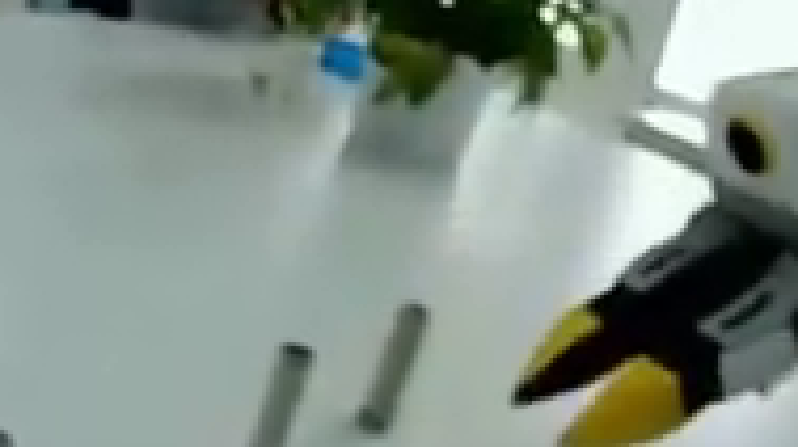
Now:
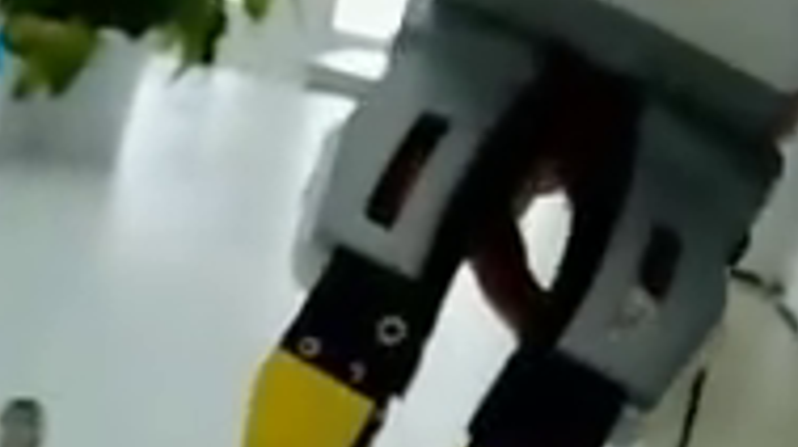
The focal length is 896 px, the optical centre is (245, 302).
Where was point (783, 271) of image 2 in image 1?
out of view
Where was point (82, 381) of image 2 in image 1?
[429, 327]
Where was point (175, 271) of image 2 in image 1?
[503, 267]
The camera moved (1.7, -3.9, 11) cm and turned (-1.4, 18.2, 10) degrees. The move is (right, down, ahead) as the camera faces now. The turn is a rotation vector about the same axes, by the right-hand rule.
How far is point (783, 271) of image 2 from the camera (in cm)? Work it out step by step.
In image 1: out of view, so can't triangulate
Depth ≈ 449.7 cm
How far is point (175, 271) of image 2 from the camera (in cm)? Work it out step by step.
In image 1: (503, 267)
Lens distortion: too large to triangulate
Depth ≈ 57.2 cm
